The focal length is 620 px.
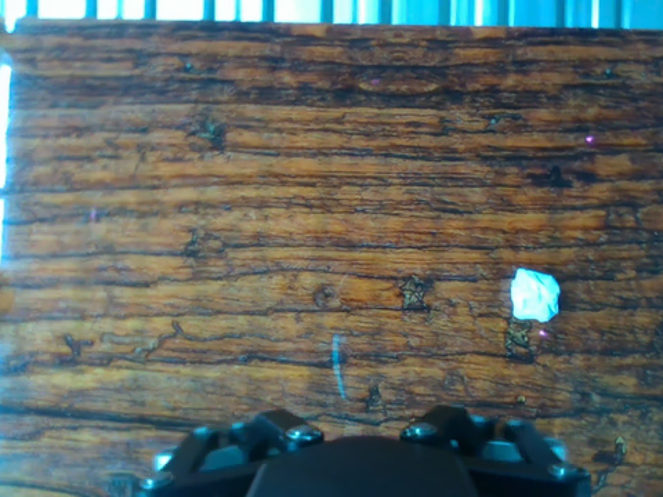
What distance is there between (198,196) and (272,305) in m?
0.090

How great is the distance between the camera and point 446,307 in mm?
423

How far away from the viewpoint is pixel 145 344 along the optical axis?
1.429 ft

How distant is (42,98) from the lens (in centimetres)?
43.8

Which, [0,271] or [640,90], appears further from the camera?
[0,271]

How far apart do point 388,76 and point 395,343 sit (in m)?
0.182

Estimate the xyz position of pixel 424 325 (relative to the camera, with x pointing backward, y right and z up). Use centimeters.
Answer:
(-42.4, 6.4, -5.3)

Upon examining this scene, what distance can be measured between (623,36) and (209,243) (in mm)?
316

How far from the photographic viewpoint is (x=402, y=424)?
0.424 meters

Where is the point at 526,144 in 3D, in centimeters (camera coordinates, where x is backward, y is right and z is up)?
(-41.8, 13.4, 7.1)

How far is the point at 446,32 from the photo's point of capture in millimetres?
421

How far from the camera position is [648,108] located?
41.3cm

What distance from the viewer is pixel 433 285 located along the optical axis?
1.388ft

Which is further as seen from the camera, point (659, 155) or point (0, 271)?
point (0, 271)

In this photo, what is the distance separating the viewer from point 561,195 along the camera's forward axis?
0.417 meters

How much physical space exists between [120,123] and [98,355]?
15.8 centimetres

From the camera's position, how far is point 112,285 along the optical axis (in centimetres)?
43.6

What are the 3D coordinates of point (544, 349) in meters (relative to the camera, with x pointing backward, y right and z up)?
(-0.419, 0.146, -0.069)

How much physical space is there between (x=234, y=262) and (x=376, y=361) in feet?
0.387

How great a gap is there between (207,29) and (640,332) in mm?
359
